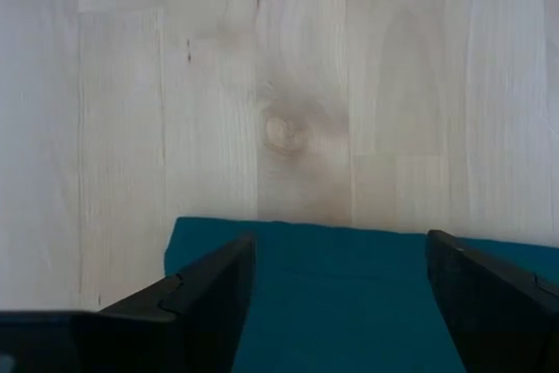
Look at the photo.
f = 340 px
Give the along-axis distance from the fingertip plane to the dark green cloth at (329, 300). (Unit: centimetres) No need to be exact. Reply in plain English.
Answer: 3 centimetres.
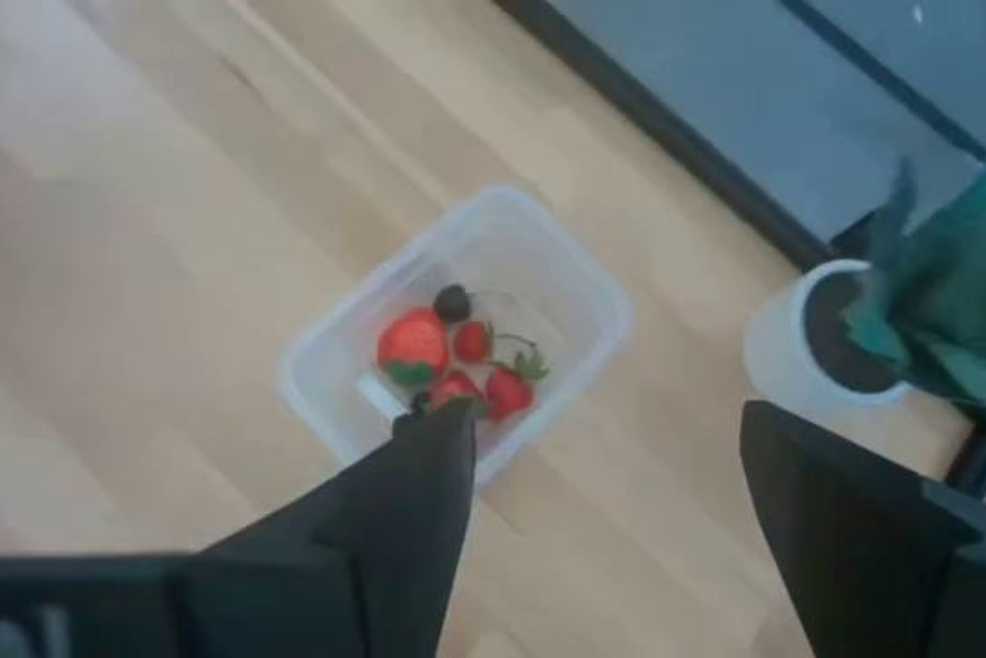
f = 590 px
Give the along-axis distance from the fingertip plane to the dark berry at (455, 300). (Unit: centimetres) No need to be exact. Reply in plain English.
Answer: 28 centimetres.
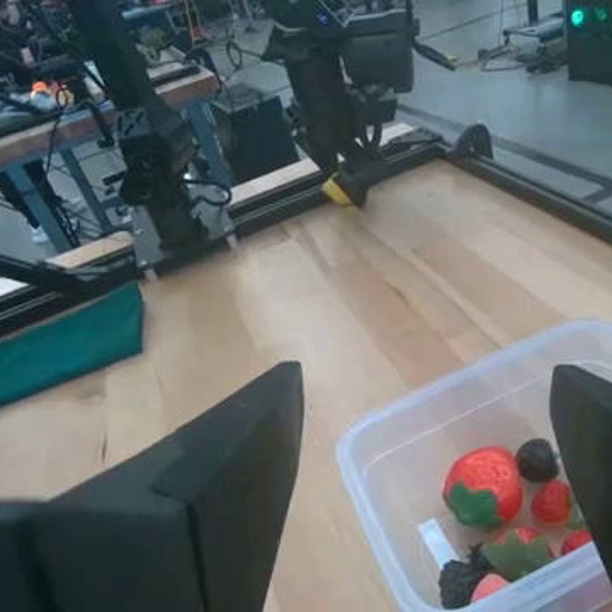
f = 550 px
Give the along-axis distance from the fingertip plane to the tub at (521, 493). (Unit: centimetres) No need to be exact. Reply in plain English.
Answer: 15 centimetres.
